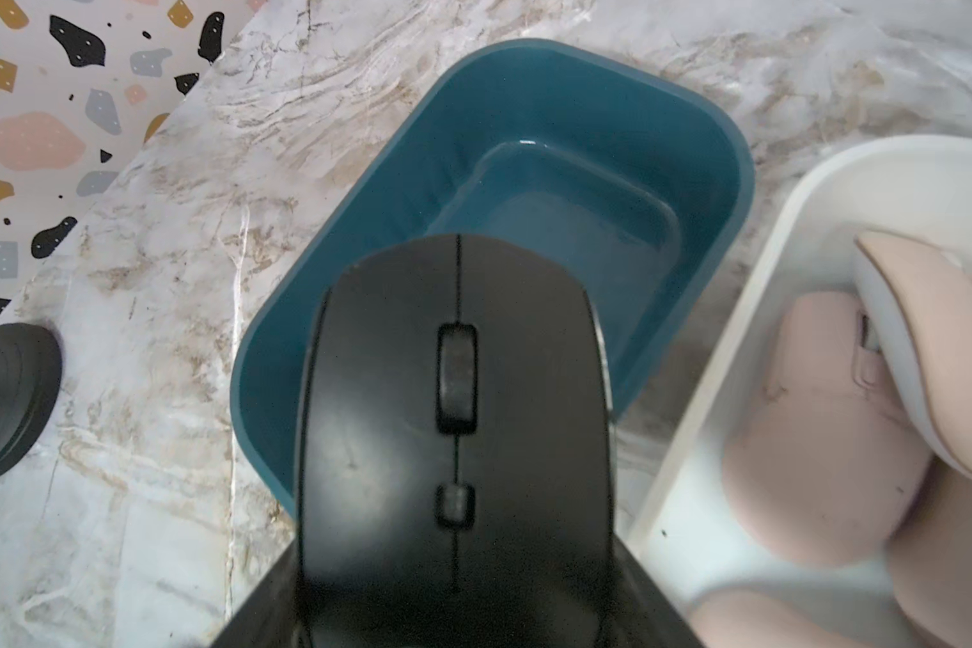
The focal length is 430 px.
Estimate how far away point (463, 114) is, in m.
0.246
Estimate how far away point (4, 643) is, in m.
0.273
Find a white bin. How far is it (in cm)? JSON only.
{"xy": [871, 183], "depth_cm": 17.3}
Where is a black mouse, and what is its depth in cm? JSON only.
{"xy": [453, 494], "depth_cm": 6.4}
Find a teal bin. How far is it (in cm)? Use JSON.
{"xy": [551, 151], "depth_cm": 27.0}
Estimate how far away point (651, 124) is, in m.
0.216
